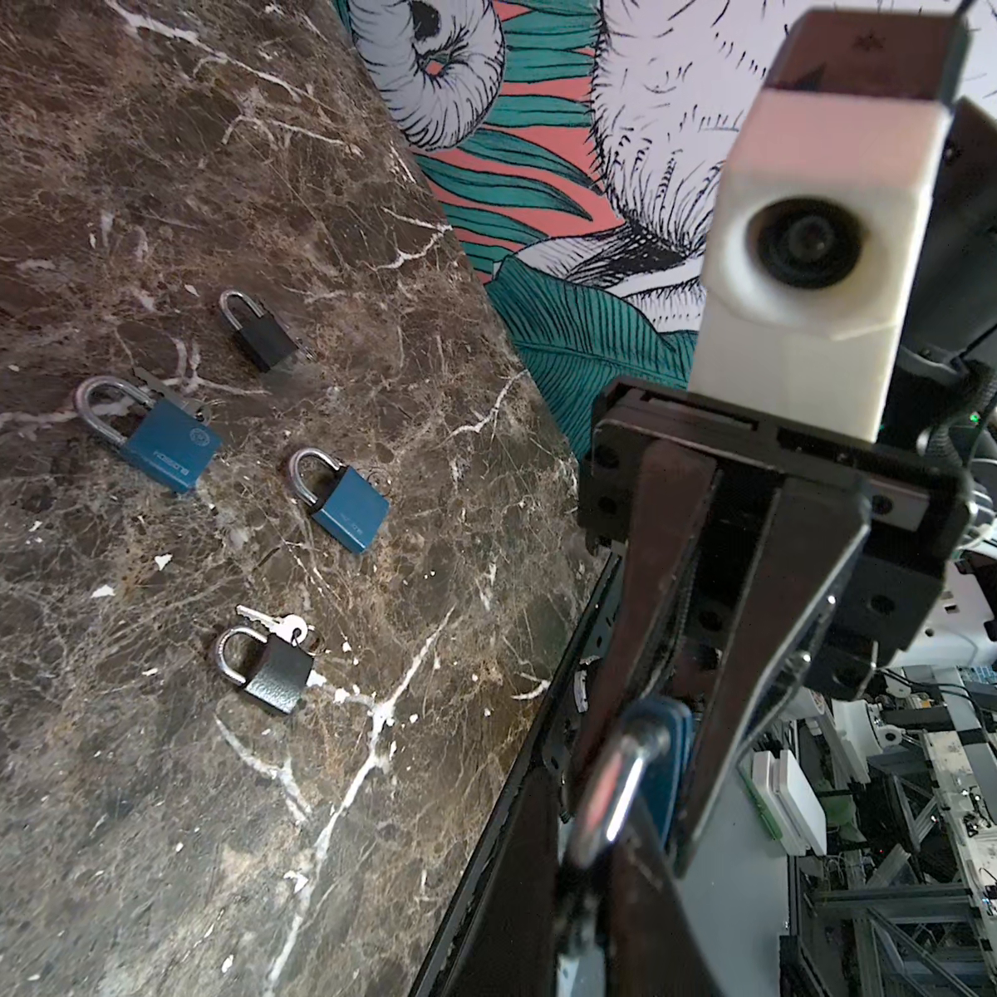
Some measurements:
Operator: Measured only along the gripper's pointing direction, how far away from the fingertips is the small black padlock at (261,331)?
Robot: Roughly 30.9 cm.
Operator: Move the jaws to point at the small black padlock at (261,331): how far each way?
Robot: 20.1 cm left; 0.5 cm up.
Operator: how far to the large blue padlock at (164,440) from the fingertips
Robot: Roughly 29.6 cm.
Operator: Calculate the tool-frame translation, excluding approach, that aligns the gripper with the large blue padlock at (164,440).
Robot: 20.9 cm left; 2.5 cm down.
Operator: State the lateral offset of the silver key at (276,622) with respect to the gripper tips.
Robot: 16.7 cm left.
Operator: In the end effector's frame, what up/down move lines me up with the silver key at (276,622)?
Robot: 12.1 cm down.
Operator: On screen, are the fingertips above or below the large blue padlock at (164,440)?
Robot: Below.
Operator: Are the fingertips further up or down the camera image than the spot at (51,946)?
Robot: Up.
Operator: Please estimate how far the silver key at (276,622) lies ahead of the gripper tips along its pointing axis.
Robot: Roughly 19.0 cm.
